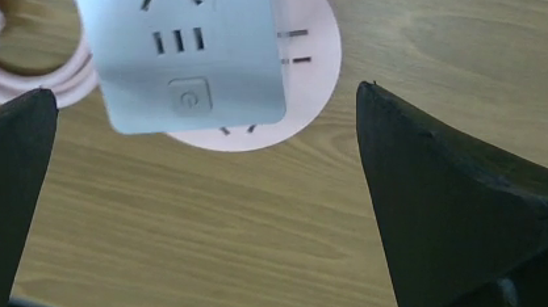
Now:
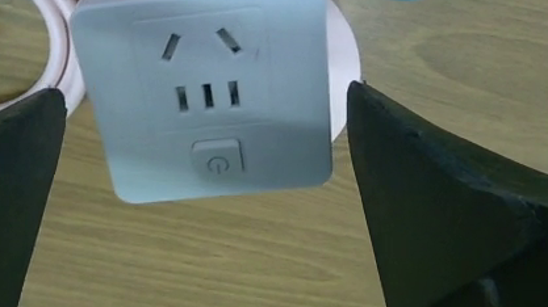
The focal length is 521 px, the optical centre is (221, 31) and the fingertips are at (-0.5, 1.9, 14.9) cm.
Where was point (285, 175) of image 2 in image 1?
[246, 112]
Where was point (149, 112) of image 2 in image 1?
[133, 54]
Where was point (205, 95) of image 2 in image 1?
[176, 39]
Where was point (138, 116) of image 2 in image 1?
[125, 57]
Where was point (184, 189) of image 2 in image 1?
[164, 121]
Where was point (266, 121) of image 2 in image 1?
[226, 63]
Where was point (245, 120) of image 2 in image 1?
[209, 61]
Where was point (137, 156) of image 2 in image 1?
[126, 93]
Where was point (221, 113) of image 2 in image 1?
[190, 55]
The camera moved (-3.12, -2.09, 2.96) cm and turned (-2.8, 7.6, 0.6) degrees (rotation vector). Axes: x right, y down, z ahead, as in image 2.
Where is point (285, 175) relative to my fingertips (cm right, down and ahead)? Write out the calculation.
Match in image 1: (246, 112)
Lens distortion: small
With the camera's turn undone = (246, 112) rotated by (2.8, -7.6, -0.6) degrees = (178, 86)
Disparity in x = 178 - 285 = -107 px
Pixels from centre = 178 - 221 = -43 px
Depth = (focal length * move right - pixels from centre * move ahead) / disparity = (521 * (-3.12) - (-43) * 2.96) / (-107) = (-1625.52 - (-127.28)) / (-107) = -1498.24 / (-107) = 14.0 cm
Right of the camera = (x - centre x) * depth / focal length = (285 - 221) * 14.0 / 521 = 1.7 cm
Down from the camera = (y - centre y) * depth / focal length = (175 - 31) * 14.0 / 521 = 3.9 cm
Offset = (right, down, depth) - fingertips = (1.7, 3.9, 14.0) - (-0.5, 1.9, 14.9) = (2.2, 2.0, -0.9) cm
If I closed now, would that point be between the fingertips? maybe
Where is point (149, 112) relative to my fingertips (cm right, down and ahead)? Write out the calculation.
Match in image 1: (133, 54)
Lens distortion: small
With the camera's turn undone = (133, 54) rotated by (2.8, -7.6, -0.6) degrees = (60, 30)
Disparity in x = 60 - 149 = -89 px
Pixels from centre = 60 - 221 = -161 px
Depth = (focal length * move right - pixels from centre * move ahead) / disparity = (521 * (-3.12) - (-161) * 2.96) / (-89) = (-1625.52 - (-476.56)) / (-89) = -1148.96 / (-89) = 12.9 cm
Right of the camera = (x - centre x) * depth / focal length = (149 - 221) * 12.9 / 521 = -1.8 cm
Down from the camera = (y - centre y) * depth / focal length = (112 - 31) * 12.9 / 521 = 2.0 cm
Offset = (right, down, depth) - fingertips = (-1.8, 2.0, 12.9) - (-0.5, 1.9, 14.9) = (-1.3, 0.1, -2.0) cm
If I closed now, would that point be between the fingertips? maybe
